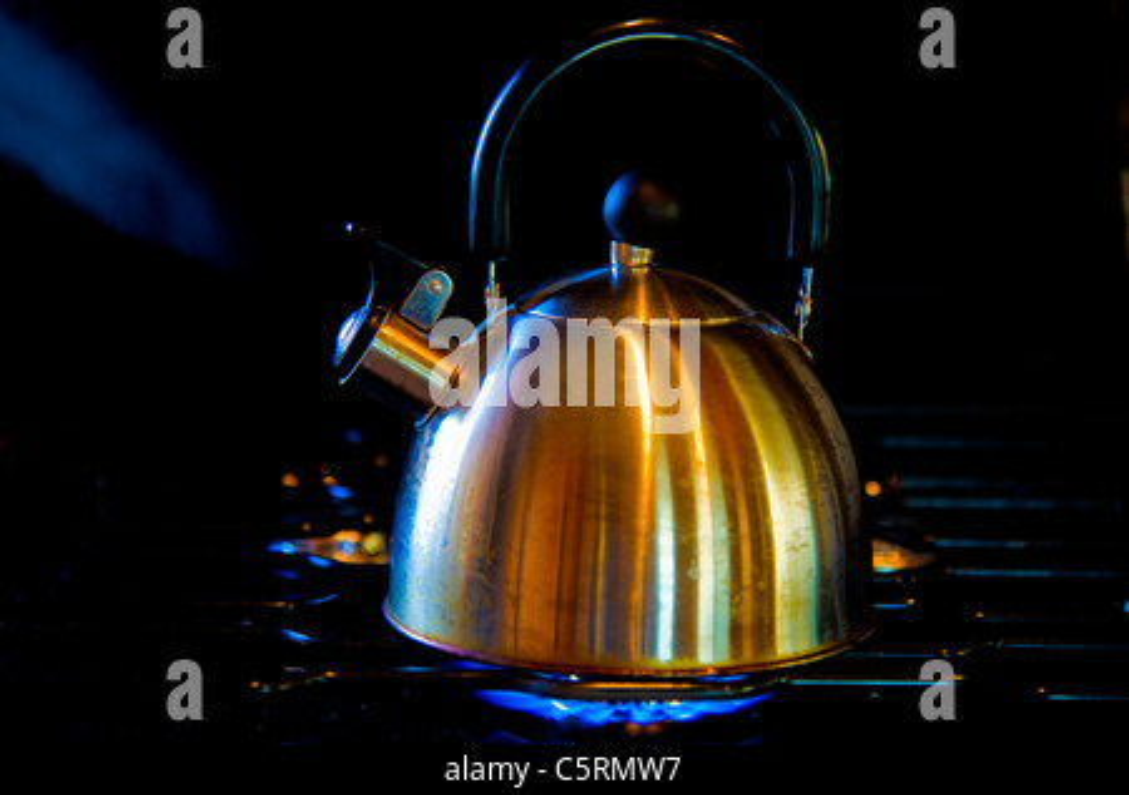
<question>So how long's the blue flame (cm)? Tell me briefly.</question>
<answer>I'd put the blue flame at 11.7 centimeters.</answer>
<question>How distant is the kettle spout located at [397, 339] from the blue flame located at [615, 708] (cm)? Tell me briefly.</question>
<answer>Around 17.7 centimeters, point to point.</answer>
<question>In the real world which is larger: the kettle located at [613, 447] or the kettle lid? Tell me briefly.</question>
<answer>The kettle, at its longest.</answer>
<question>Can you estimate how wide the kettle spout actually is (cm)? Tell me briefly.</question>
<answer>The kettle spout: about 4.8 centimeters.</answer>
<question>30 centimeters: is the kettle handle wider than that?</question>
<answer>no</answer>
